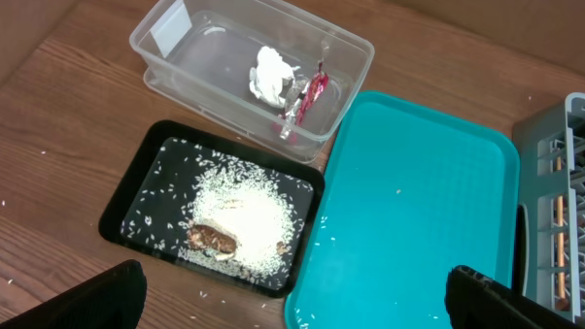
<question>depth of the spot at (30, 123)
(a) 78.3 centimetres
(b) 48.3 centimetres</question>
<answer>b</answer>
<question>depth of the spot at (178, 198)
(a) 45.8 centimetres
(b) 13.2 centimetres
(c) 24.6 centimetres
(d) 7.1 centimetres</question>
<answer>a</answer>
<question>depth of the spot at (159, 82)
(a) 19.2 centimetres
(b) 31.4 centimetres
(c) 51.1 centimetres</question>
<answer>c</answer>
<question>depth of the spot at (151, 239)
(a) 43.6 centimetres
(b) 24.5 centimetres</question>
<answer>a</answer>
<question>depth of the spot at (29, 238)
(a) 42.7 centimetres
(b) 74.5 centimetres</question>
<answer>a</answer>
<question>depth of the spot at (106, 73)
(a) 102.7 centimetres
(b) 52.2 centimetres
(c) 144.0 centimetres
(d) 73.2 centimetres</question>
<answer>b</answer>
